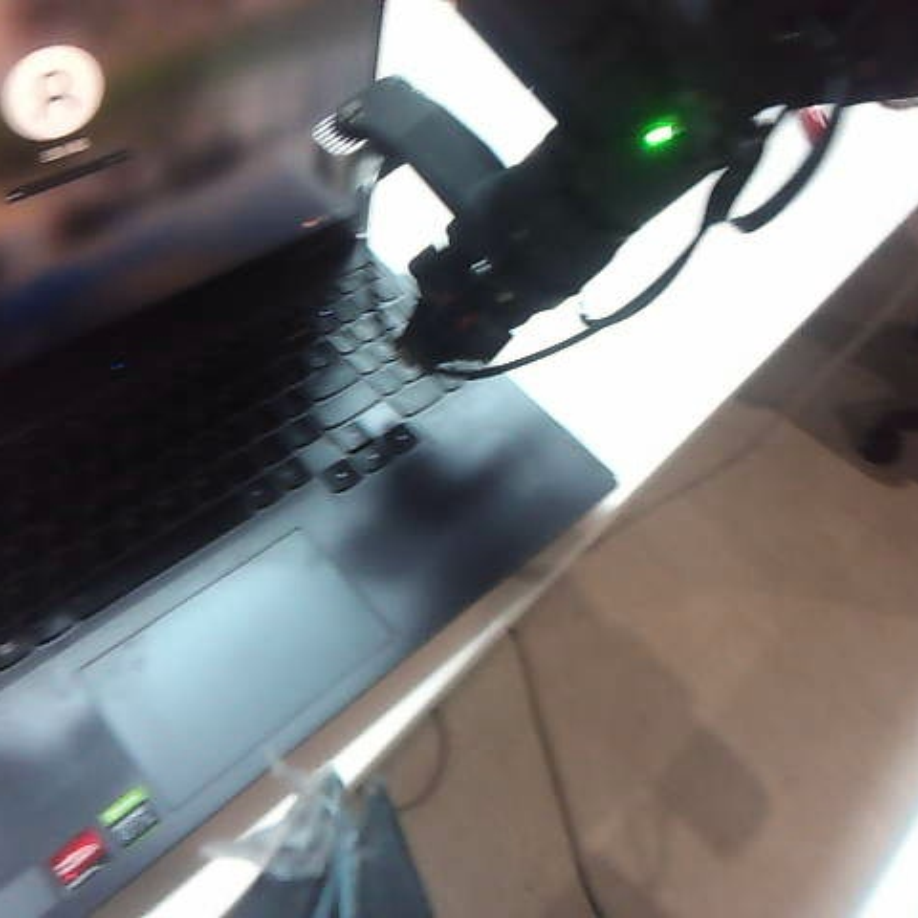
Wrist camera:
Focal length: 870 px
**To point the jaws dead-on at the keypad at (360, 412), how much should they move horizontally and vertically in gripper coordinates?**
Left by 3.5 centimeters, down by 13.2 centimeters.

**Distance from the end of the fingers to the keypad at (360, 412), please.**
39.8 centimeters.

